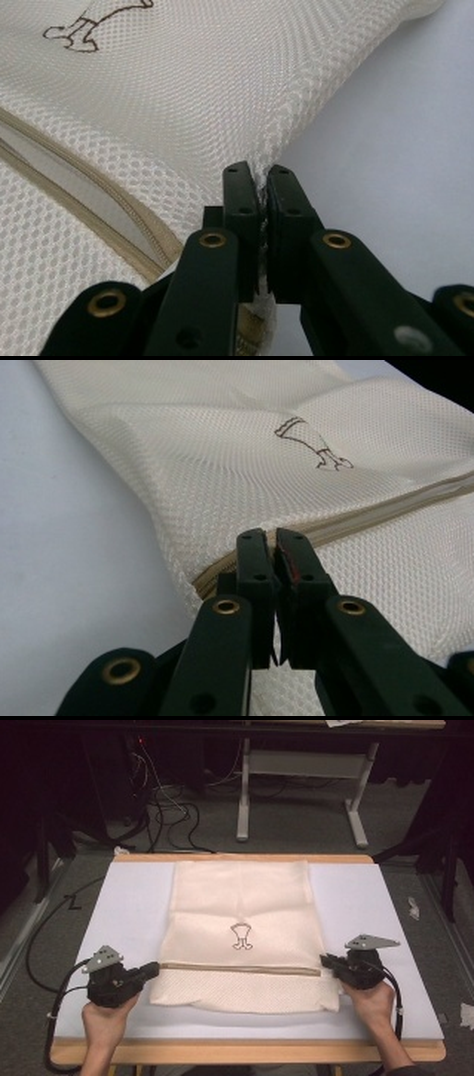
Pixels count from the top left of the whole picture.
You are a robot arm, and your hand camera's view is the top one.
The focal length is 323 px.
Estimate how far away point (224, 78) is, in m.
0.172
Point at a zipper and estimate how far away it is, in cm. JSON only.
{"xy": [48, 159], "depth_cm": 12.7}
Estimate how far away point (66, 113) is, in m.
0.140
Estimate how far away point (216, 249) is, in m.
0.066
